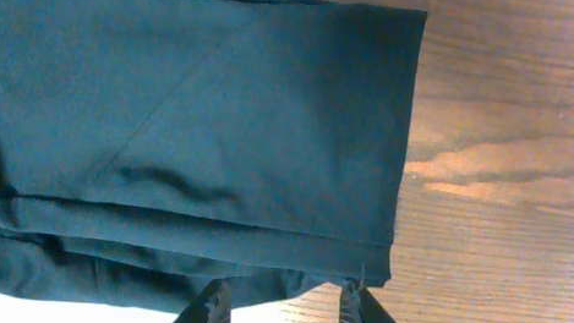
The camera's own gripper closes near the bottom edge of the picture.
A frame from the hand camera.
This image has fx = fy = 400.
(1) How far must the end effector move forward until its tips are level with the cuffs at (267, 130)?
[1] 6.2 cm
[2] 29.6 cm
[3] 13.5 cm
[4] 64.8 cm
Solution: [3] 13.5 cm
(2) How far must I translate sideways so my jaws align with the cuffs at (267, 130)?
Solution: Left by 1.1 cm
